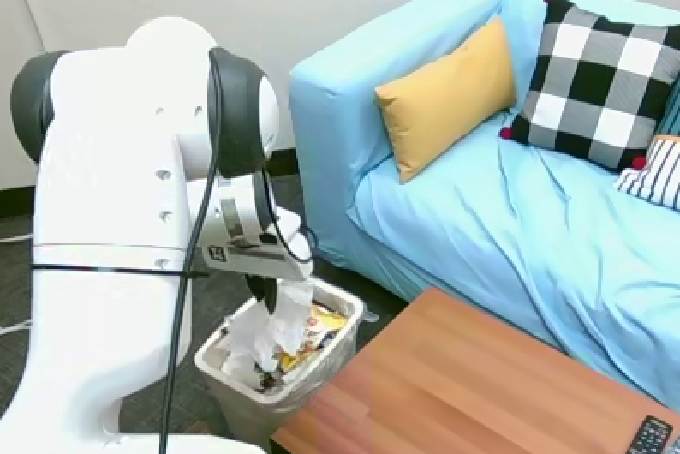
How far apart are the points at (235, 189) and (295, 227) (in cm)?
16.0
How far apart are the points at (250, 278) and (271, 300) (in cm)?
5.5
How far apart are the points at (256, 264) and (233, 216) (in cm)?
19.9
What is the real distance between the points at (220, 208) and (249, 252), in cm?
19.5
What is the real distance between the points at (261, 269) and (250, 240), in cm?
7.8
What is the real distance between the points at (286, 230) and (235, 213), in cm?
13.6
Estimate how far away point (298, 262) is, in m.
1.09
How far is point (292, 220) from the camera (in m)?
1.08
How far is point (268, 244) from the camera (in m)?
1.07
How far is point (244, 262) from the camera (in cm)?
114.0
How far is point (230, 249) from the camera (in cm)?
113.4
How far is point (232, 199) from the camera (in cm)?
93.3
